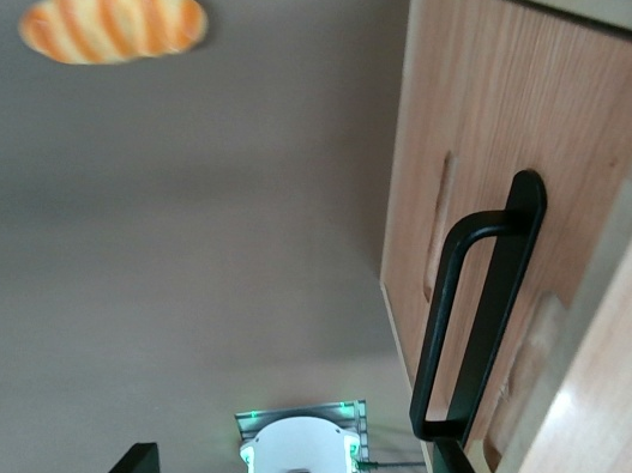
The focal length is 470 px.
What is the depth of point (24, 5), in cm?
36.7
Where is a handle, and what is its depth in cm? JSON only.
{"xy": [515, 225], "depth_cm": 21.1}
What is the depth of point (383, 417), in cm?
73.0
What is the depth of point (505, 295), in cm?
23.1
